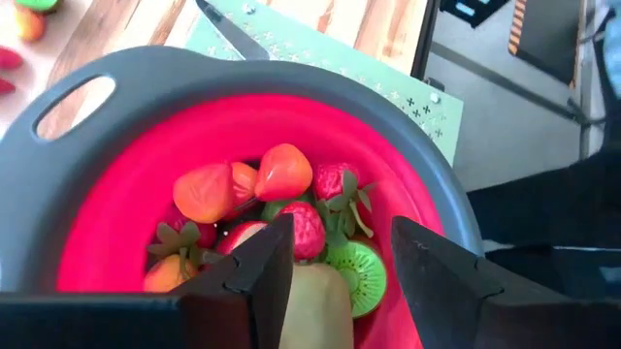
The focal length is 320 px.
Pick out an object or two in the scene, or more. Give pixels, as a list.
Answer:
- strainer (115,87)

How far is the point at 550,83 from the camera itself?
72.21 inches

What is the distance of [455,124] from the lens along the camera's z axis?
274 millimetres

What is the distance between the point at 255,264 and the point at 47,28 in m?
0.423

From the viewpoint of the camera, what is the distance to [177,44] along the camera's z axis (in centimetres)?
37.4

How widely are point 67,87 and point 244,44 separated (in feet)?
0.441

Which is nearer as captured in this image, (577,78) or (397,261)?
(397,261)

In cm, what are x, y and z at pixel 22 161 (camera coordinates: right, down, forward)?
(-10.9, -0.6, 11.7)

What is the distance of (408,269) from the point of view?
0.286 ft

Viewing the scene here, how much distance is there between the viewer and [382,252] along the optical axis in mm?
191

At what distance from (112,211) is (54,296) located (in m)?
0.119

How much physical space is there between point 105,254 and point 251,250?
0.334ft

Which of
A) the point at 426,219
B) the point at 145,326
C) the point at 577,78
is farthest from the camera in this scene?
the point at 577,78

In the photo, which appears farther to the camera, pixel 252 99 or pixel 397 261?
pixel 252 99

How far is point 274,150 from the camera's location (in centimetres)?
17.8

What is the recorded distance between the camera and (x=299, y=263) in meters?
0.165

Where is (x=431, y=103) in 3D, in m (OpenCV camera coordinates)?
(0.103, -0.064, 0.273)

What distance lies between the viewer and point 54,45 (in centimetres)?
33.6
